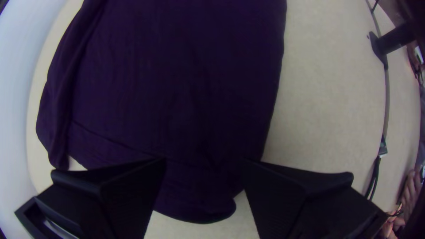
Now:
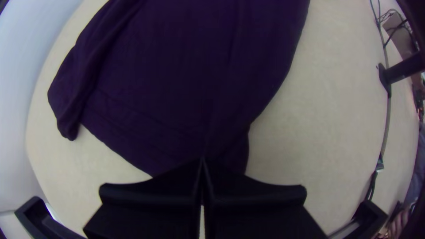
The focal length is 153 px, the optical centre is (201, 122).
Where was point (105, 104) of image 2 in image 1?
[82, 135]
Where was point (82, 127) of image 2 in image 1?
[70, 158]
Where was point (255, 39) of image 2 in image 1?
[213, 34]
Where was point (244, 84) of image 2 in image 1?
[204, 93]
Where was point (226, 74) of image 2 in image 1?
[182, 86]
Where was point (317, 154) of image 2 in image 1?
[305, 155]
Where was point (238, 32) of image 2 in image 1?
[192, 32]
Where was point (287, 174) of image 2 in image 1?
hidden
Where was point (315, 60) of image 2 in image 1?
[291, 44]
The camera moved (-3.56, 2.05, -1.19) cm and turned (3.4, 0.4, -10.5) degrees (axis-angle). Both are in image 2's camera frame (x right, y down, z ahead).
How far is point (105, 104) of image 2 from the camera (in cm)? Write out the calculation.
Match in image 1: (82, 135)
Lens distortion: too large to triangulate
Depth by eye ≈ 16.5 cm
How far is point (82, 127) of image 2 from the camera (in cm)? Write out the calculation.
Match in image 1: (70, 158)
Lens distortion: too large to triangulate
Depth by eye ≈ 17.5 cm
